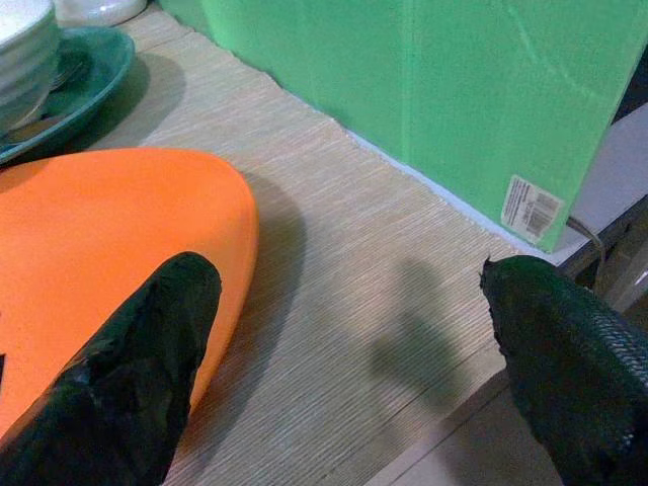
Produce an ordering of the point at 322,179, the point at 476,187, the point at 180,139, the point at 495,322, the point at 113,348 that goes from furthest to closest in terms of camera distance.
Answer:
the point at 180,139 > the point at 322,179 > the point at 476,187 > the point at 495,322 > the point at 113,348

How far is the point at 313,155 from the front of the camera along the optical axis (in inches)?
9.06

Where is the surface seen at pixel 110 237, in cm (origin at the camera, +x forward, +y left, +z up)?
(19.5, 10.1, 0.1)

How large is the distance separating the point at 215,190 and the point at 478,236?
0.118 m

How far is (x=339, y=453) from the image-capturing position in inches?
5.00

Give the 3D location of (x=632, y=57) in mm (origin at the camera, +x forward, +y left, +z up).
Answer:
(106, -81, 48)

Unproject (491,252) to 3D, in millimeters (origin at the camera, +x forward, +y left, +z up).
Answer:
(170, -71, -5)

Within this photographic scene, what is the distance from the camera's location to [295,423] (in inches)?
5.28

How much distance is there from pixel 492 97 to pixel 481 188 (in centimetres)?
4.3

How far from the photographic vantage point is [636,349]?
60mm

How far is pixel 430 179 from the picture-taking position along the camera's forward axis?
20.4cm

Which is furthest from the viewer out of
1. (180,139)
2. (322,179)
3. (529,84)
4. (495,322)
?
(180,139)

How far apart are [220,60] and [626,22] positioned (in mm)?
297

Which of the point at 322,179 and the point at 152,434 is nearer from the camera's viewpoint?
the point at 152,434

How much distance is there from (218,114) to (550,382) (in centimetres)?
25.8

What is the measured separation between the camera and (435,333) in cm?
14.9

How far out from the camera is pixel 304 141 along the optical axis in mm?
241

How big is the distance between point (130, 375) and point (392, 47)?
165 millimetres

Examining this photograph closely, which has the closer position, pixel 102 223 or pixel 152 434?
pixel 152 434

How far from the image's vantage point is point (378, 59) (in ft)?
0.615

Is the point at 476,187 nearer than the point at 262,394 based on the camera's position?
No

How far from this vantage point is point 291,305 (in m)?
0.165

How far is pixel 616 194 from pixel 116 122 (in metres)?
0.306
